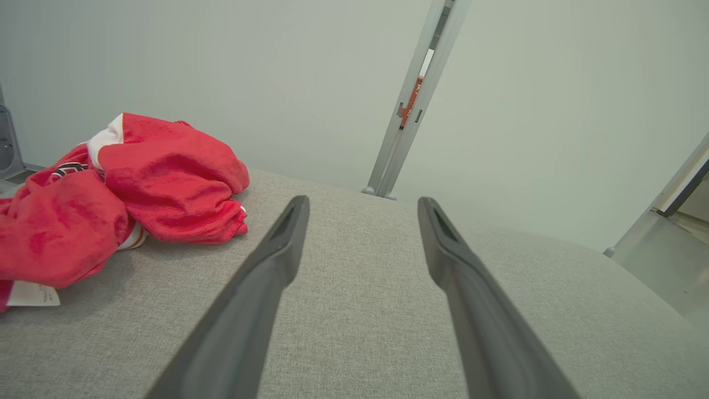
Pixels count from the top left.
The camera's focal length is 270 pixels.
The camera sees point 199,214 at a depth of 0.255 meters.
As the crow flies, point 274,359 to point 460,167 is 0.729 meters.
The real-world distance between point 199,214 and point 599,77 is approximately 0.972 meters.
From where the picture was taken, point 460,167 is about 0.798 meters away.
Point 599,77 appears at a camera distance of 0.697 meters.
